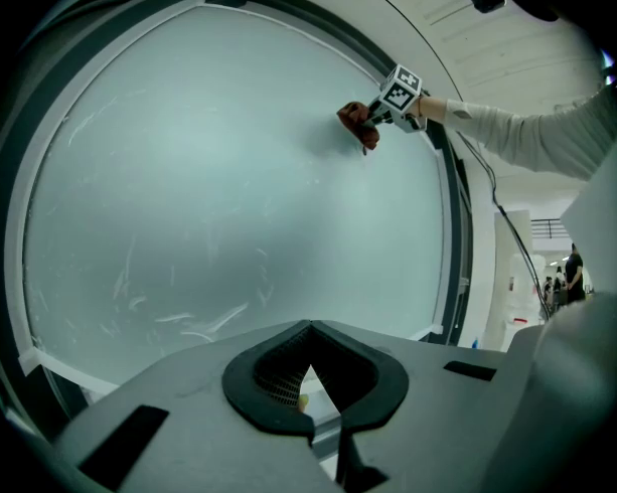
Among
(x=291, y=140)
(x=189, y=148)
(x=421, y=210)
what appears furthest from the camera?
(x=421, y=210)

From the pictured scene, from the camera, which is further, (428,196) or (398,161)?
(428,196)

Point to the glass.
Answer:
[213, 192]

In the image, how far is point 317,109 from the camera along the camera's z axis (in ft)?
1.04

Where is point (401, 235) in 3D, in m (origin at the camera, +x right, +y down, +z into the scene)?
(0.324, -0.037, 0.487)

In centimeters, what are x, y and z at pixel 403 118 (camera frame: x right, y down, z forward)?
(22.5, -30.3, 26.2)

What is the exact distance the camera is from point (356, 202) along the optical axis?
375 mm

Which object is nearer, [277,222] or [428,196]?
[277,222]

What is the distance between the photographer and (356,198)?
0.38m

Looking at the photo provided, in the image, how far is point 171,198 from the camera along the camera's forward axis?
18.6cm

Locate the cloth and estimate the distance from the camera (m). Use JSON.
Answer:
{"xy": [358, 124], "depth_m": 0.339}

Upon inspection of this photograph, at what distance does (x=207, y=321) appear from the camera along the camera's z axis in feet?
0.70

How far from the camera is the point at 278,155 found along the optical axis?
27.3cm

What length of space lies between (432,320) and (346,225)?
914 millimetres

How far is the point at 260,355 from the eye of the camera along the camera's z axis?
2.44 inches

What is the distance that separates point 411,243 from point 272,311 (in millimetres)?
549

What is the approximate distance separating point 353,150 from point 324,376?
474mm

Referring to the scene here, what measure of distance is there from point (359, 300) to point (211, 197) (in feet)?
1.34

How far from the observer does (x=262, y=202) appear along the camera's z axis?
0.854 feet
